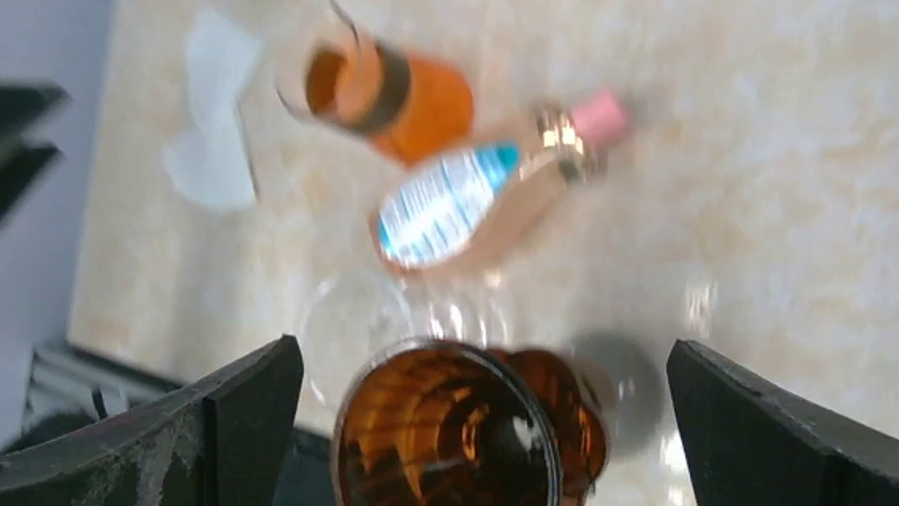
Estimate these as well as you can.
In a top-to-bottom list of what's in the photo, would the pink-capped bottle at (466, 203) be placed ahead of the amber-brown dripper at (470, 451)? yes
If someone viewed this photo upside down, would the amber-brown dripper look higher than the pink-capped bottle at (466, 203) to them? yes
